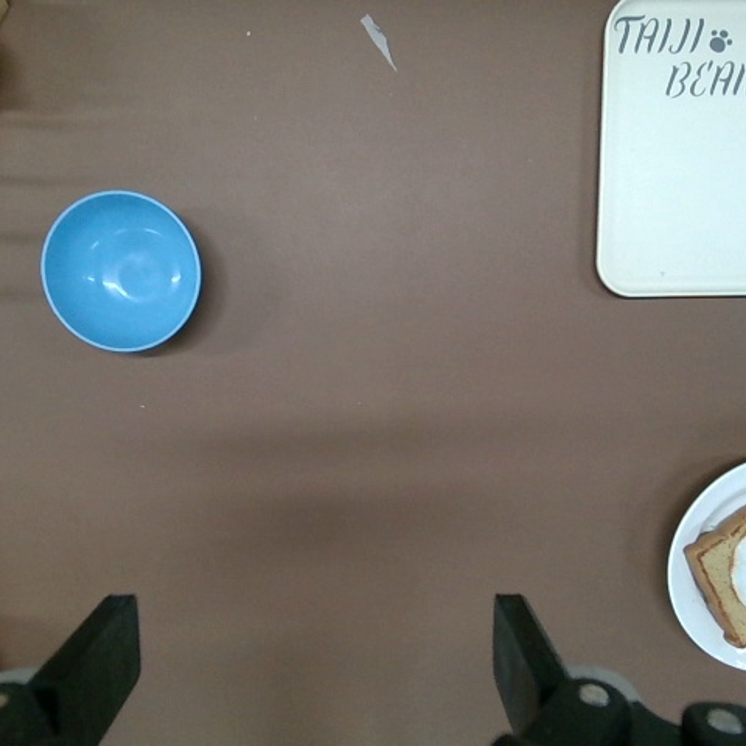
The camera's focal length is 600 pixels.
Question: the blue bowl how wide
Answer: The blue bowl: about 13 cm.

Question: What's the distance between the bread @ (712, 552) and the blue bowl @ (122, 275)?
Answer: Straight line: 60 cm.

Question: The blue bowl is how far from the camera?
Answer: The camera is 54 cm from the blue bowl.

